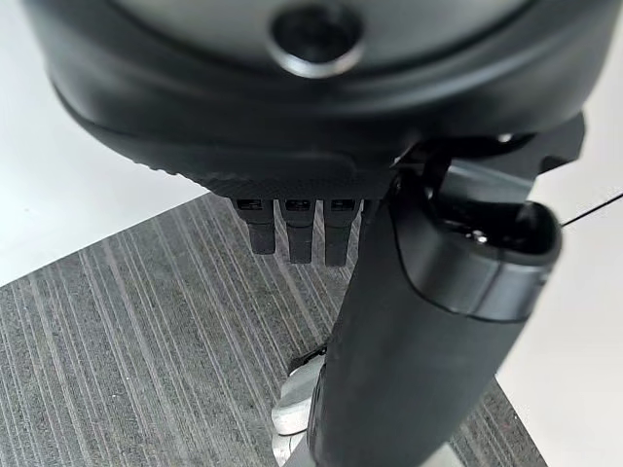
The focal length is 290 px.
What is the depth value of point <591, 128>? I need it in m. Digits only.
0.230
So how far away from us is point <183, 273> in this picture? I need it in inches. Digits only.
23.0
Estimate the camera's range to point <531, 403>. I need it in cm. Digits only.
49.3
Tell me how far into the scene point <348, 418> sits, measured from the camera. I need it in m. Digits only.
0.085
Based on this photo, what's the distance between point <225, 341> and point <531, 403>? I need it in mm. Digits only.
547
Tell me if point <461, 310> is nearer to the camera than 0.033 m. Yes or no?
no
